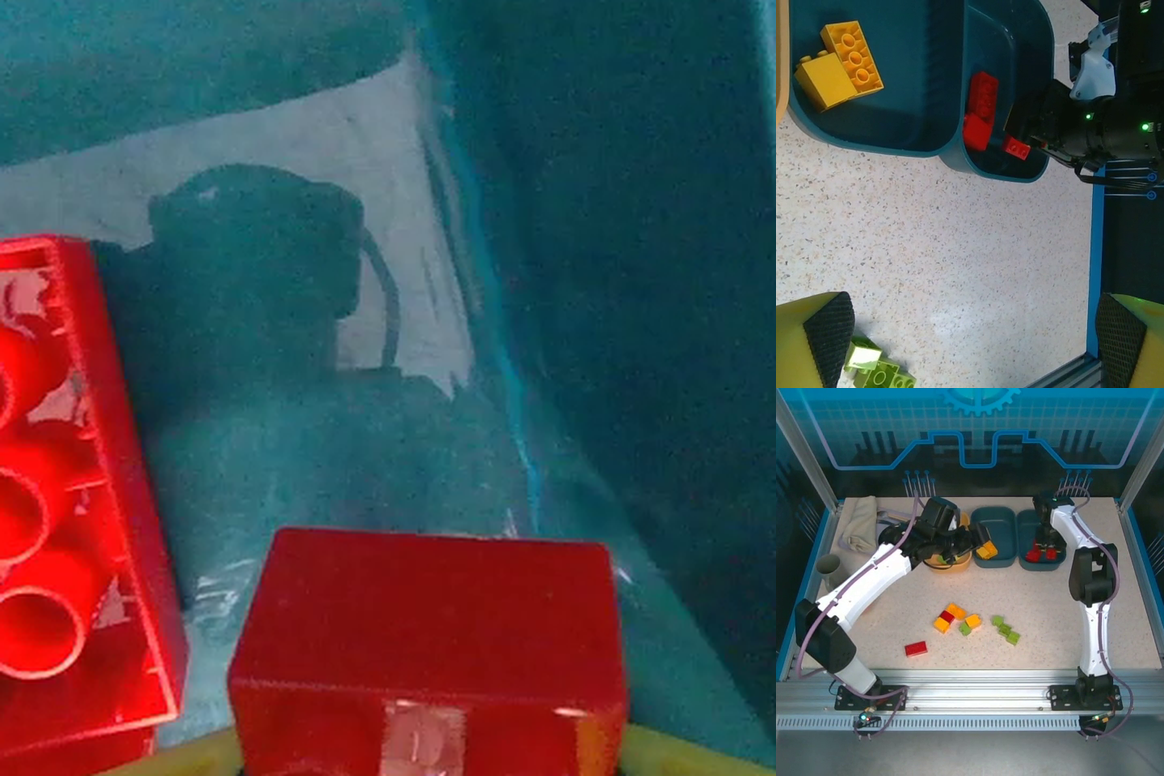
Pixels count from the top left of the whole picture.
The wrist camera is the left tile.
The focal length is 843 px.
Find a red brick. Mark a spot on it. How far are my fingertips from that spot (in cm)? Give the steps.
Where the fingertips would meet: at (431, 768), depth ≈ 9.3 cm
Red brick: at (427, 655), depth ≈ 7.1 cm
Ahead = object depth - fingertip depth = 7.1 - 9.3 = -2.2 cm
Right of the fingertips ≈ -0.1 cm
Down from the fingertips ≈ -1.8 cm
Straight-line distance = √(ahead² + right² + down²) = √((-2.2)² + (-0.1)² + (-1.8)²) = 2.8 cm
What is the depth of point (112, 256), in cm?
11.8
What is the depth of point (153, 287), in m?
0.12
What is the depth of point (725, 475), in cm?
8.9
